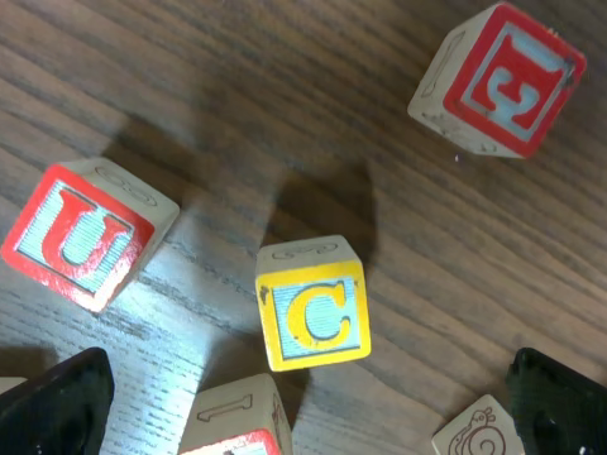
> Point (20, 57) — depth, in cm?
The camera is 12.2 centimetres from point (20, 57).
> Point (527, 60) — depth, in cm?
The camera is 10.3 centimetres from point (527, 60).
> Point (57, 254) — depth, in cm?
The camera is 10.5 centimetres from point (57, 254).
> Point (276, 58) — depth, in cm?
The camera is 12.7 centimetres from point (276, 58).
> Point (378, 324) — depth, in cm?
The camera is 14.9 centimetres from point (378, 324).
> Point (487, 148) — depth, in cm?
The camera is 12.0 centimetres from point (487, 148).
